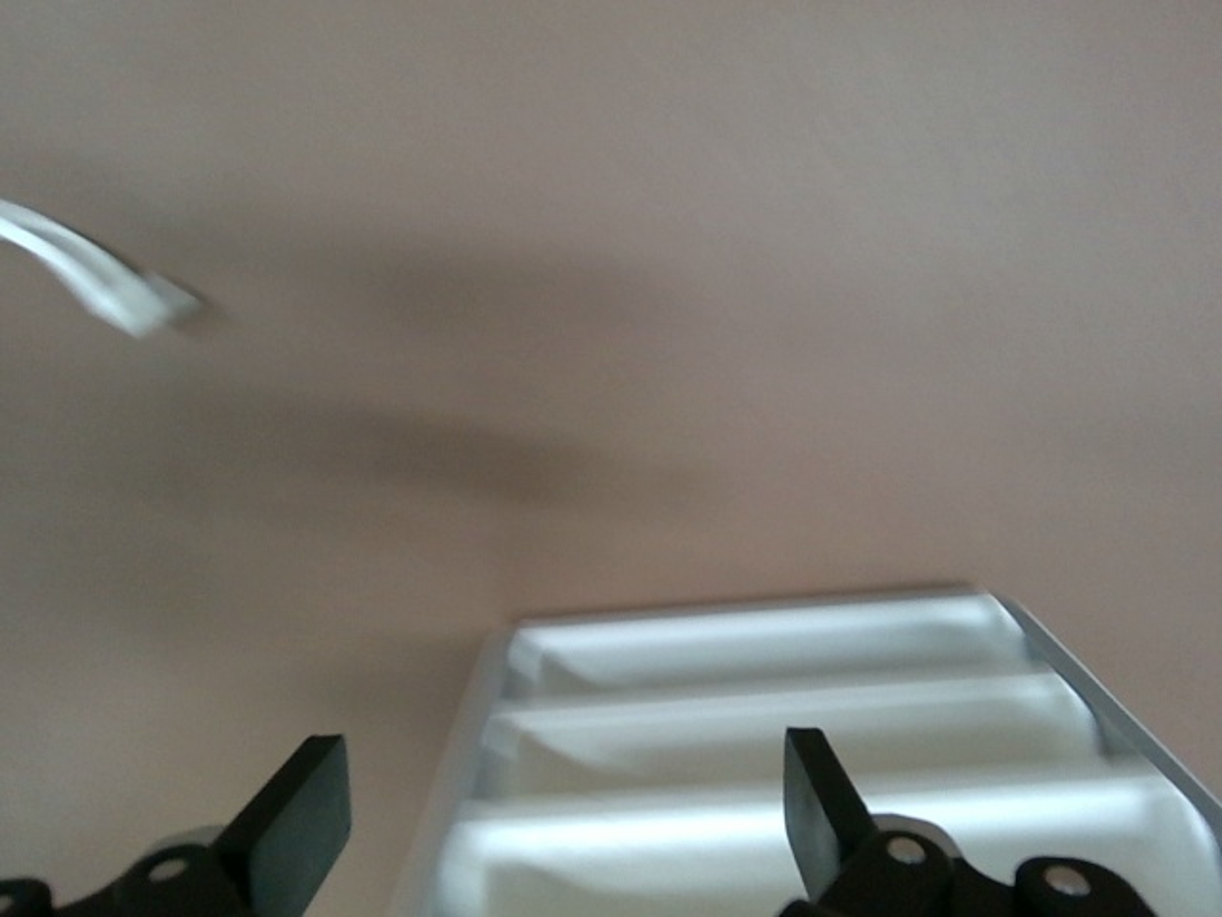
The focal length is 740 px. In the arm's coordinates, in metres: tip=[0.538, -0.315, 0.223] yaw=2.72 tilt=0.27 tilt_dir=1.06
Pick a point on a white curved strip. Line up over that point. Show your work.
White curved strip: at (98, 276)
Going straight down, the gripper lands at: (605, 433)
Offset right in the picture: about -0.233 m
Offset up in the picture: about 0.084 m
Picture right, in the arm's axes = (cos(yaw), sin(yaw)) = (cos(2.72), sin(2.72)) = (-0.912, 0.409)
Picture up, in the arm's axes = (-sin(yaw), cos(yaw)) = (-0.409, -0.912)
Move = offset right * picture right + offset up * picture up = -0.233 * (-0.912, 0.409) + 0.084 * (-0.409, -0.912) = (0.178, -0.172) m
Target = tip + move = (0.538, -0.315) + (0.178, -0.172) = (0.716, -0.487) m
Length of the move = sqrt(0.178^2 + (-0.172)^2) = 0.248 m
Lined up before the move (within 0.02 m)? 0.248 >= 0.02, so no
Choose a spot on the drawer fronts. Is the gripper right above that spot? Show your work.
Drawer fronts: at (762, 738)
Going straight down, the gripper lands at: (605, 433)
Offset right in the picture: about 0.070 m
Offset up in the picture: about -0.113 m
Picture right, in the arm's axes = (cos(yaw), sin(yaw)) = (cos(2.72), sin(2.72)) = (-0.912, 0.409)
Picture up, in the arm's axes = (-sin(yaw), cos(yaw)) = (-0.409, -0.912)
Move = offset right * picture right + offset up * picture up = 0.070 * (-0.912, 0.409) + (-0.113) * (-0.409, -0.912) = (-0.018, 0.132) m
Target = tip + move = (0.538, -0.315) + (-0.018, 0.132) = (0.520, -0.183) m
Length of the move = sqrt((-0.018)^2 + 0.132^2) = 0.133 m
Lined up (within 0.02 m)? 0.133 >= 0.02, so no
